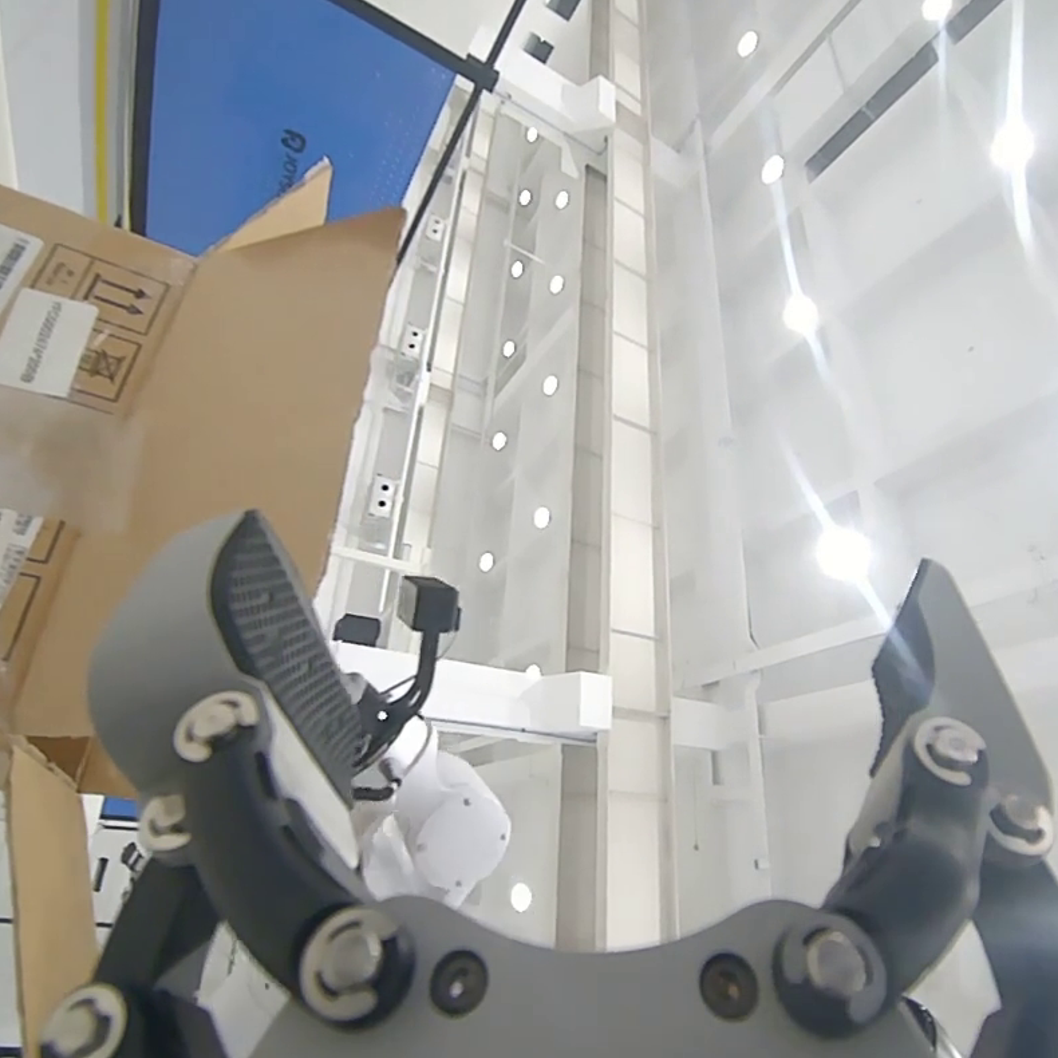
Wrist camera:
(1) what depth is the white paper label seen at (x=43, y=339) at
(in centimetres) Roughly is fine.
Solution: 25 centimetres
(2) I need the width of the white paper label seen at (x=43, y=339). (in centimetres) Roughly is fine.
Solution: 3 centimetres
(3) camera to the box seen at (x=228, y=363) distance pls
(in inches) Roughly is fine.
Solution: 10 inches
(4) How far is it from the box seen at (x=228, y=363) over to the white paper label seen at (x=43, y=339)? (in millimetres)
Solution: 78 millimetres
